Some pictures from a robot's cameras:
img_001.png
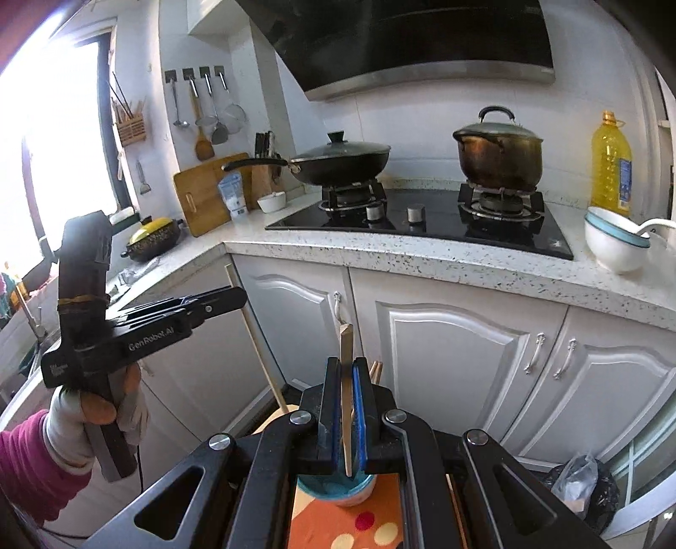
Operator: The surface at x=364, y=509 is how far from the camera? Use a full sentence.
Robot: The photo places the surface at x=364, y=509 at a depth of 305 millimeters.
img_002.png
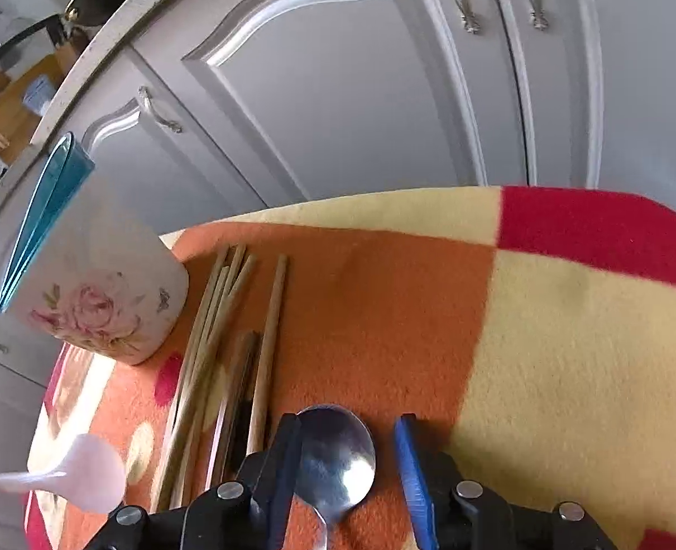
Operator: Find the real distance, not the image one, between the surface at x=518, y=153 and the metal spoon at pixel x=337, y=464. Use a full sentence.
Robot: The distance separating the surface at x=518, y=153 and the metal spoon at pixel x=337, y=464 is roughly 429 millimeters.
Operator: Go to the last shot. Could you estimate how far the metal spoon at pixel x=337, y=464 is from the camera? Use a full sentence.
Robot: The range from the camera to the metal spoon at pixel x=337, y=464 is 115 millimeters.
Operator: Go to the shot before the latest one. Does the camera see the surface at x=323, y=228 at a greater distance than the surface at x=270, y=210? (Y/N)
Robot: N
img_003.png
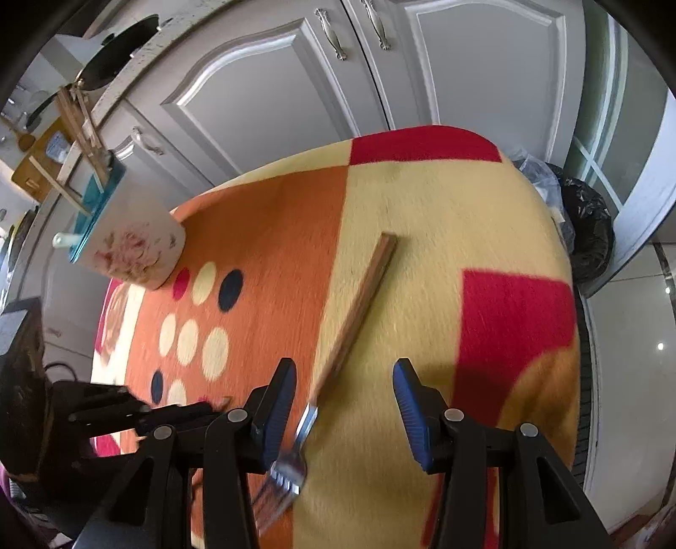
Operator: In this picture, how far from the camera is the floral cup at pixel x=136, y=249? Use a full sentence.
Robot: The camera sees the floral cup at pixel x=136, y=249 at a depth of 195 millimeters.
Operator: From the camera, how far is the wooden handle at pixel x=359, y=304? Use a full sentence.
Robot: In camera coordinates, the wooden handle at pixel x=359, y=304 has a depth of 156 millimeters.
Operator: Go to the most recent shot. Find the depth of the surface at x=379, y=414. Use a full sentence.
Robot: The camera sees the surface at x=379, y=414 at a depth of 130 millimeters.
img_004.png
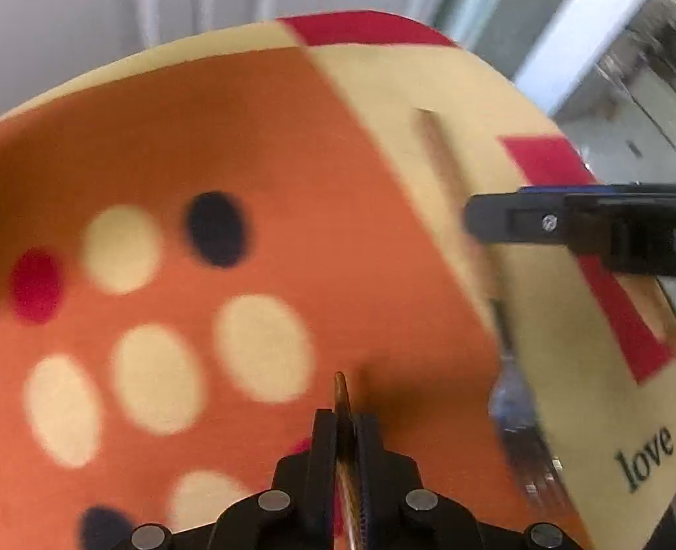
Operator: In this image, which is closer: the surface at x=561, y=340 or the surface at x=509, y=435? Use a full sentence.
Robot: Between the surface at x=561, y=340 and the surface at x=509, y=435, the one more in the foreground is the surface at x=509, y=435.
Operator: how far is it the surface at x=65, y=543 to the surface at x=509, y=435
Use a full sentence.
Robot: The surface at x=65, y=543 and the surface at x=509, y=435 sit about 177 millimeters from each other.
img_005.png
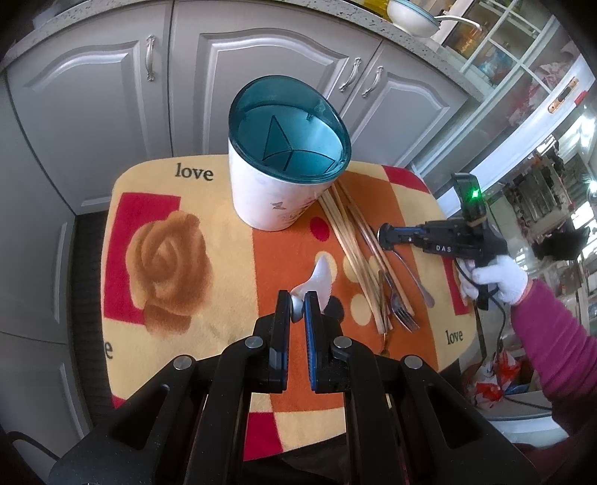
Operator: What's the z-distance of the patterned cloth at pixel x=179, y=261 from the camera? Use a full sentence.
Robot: The z-distance from the camera to the patterned cloth at pixel x=179, y=261 is 232 millimeters.
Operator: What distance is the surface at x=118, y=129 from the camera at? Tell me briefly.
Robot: The depth of the surface at x=118, y=129 is 382 millimeters.
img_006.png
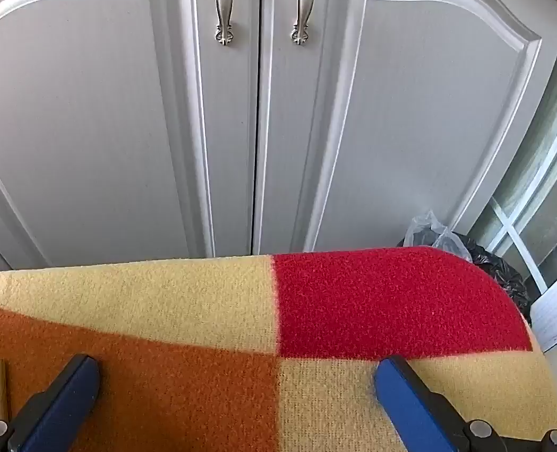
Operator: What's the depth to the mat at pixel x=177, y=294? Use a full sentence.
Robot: Seen from the camera, the mat at pixel x=177, y=294 lies at a depth of 121 millimeters.
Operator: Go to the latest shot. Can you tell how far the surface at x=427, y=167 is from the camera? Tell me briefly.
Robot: The surface at x=427, y=167 sits 451 millimeters from the camera.
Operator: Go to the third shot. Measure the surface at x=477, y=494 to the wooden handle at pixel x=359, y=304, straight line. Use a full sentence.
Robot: The vector from the surface at x=477, y=494 to the wooden handle at pixel x=359, y=304 has a length of 123 millimeters.
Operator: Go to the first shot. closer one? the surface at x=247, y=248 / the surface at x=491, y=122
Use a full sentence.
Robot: Of the surface at x=491, y=122 and the surface at x=247, y=248, the one nearer the lens is the surface at x=491, y=122.
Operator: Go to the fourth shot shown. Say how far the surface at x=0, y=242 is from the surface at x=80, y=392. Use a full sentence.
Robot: The direct distance between the surface at x=0, y=242 and the surface at x=80, y=392 works out to 85 millimeters.
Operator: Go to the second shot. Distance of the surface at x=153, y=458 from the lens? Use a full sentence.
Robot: The camera's distance to the surface at x=153, y=458 comes out to 162 millimeters.
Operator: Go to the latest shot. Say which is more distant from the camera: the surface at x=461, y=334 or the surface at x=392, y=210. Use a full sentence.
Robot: Of the pair the surface at x=461, y=334 and the surface at x=392, y=210, the one farther out is the surface at x=392, y=210.
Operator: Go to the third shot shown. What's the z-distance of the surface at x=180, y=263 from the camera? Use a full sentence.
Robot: Measured from the camera, the surface at x=180, y=263 is 246 millimeters away.
